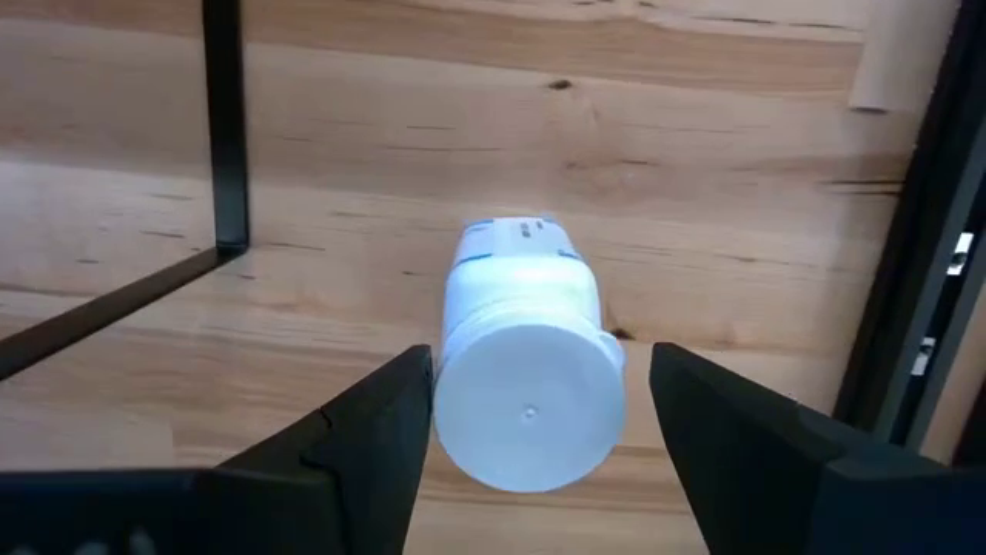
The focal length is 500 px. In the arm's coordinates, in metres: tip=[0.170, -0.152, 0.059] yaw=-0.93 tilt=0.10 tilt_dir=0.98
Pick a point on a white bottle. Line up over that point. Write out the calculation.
White bottle: pixel (529, 390)
Spot straight below the gripper: (551, 363)
Error right in the picture ≈ -0.005 m
Error up in the picture ≈ 0.001 m
Picture right, in the arm's axes = (cos(yaw), sin(yaw)) = (cos(-0.93), sin(-0.93)) = (0.598, -0.802)
Picture up, in the arm's axes = (-sin(yaw), cos(yaw)) = (0.802, 0.598)
Move = error right × picture right + error up × picture up = -0.005 × (0.598, -0.802) + 0.001 × (0.802, 0.598) = (-0.002, 0.005) m
New position = tip + move = (0.170, -0.152) + (-0.002, 0.005) = (0.168, -0.147) m
Length of the move = √((-0.002)² + 0.005²) = 0.005 m
Lined up before the move (within 0.02 m)? 0.005 < 0.02, so yes
